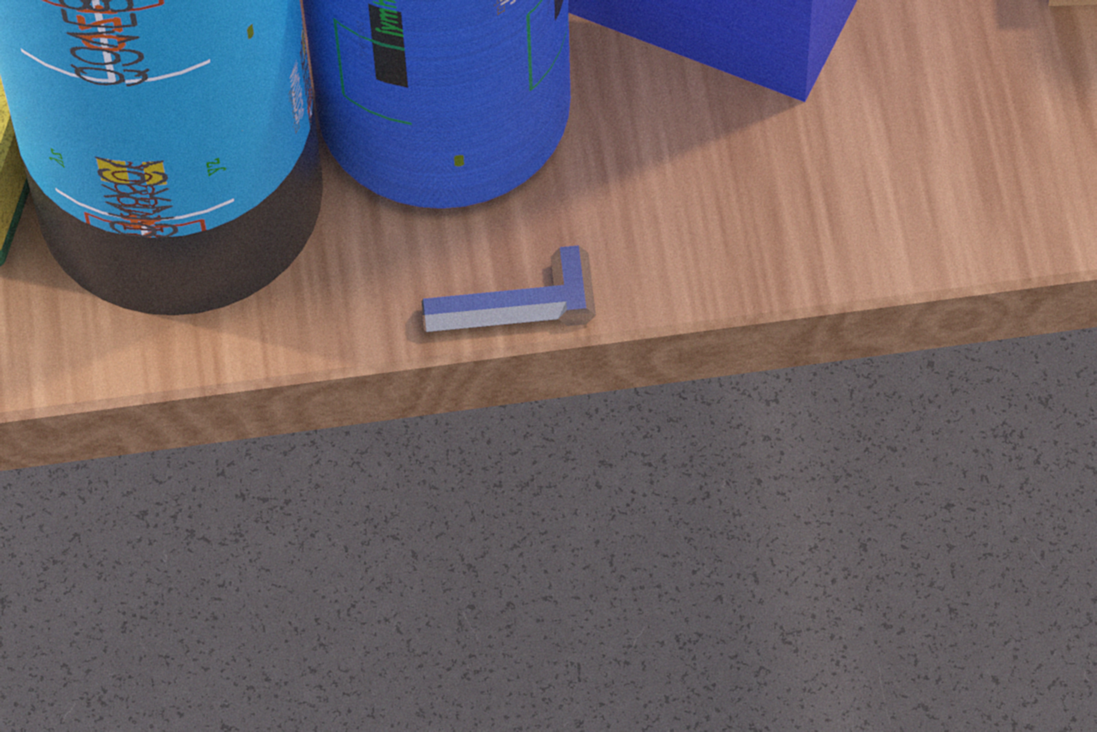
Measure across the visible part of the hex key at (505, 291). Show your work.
True size ≈ 4.4 cm
Endpoints: (422, 300), (591, 283)
Size in pixels = √((591 - 422)² + (300 - 283)²) = 170 px
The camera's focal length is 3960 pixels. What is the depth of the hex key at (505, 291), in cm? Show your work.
Depth = focal length · true size / size in pixels = 3960 · 4.4 / 170 = 102.5 cm
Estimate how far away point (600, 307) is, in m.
1.028
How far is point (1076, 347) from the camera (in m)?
1.857
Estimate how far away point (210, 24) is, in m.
0.921
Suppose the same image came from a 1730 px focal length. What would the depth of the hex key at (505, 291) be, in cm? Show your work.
Depth = focal length · true size / size in pixels = 1730 · 4.4 / 170 = 44.8 cm
